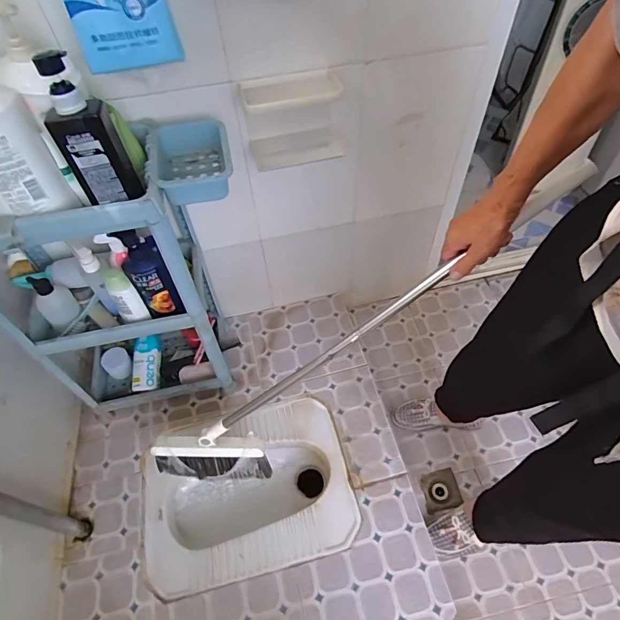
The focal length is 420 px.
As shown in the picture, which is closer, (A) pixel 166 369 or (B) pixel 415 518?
(B) pixel 415 518

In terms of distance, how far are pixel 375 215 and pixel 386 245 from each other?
0.425 feet

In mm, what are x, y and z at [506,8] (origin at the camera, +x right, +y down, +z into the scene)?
(366, -561, 763)

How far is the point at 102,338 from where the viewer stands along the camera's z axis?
0.869 metres

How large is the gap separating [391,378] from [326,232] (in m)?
0.484

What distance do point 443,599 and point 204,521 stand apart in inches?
23.69

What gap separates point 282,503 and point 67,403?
2.033 ft

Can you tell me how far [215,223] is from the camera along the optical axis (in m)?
1.018

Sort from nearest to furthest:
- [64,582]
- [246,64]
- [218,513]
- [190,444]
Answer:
1. [246,64]
2. [190,444]
3. [64,582]
4. [218,513]

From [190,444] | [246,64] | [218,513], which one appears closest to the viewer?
[246,64]

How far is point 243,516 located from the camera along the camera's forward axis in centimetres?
111.1

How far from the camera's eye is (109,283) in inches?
31.74

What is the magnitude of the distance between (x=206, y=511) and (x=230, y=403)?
11.09 inches

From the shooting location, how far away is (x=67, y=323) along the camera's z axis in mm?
925

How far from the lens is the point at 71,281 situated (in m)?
0.939

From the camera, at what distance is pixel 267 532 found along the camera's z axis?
37.72 inches

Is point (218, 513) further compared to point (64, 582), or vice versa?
point (218, 513)

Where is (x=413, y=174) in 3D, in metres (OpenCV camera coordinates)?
(0.258, -0.336, 1.026)

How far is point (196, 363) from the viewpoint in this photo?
1135 millimetres

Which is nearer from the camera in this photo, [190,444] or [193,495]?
[190,444]

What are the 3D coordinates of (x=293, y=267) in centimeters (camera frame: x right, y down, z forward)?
(-4.7, -12.1, 118.7)

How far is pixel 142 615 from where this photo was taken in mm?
878

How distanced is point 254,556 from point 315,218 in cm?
80.3
